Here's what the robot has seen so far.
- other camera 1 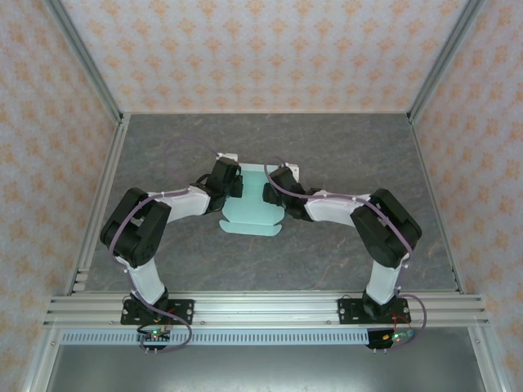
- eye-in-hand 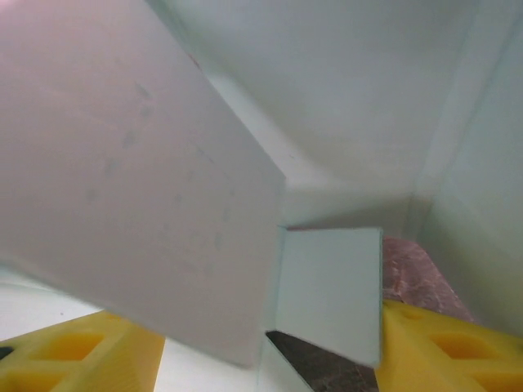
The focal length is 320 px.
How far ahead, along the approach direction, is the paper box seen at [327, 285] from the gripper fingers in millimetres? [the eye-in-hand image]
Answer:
11
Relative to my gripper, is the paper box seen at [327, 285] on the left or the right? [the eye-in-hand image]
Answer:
right
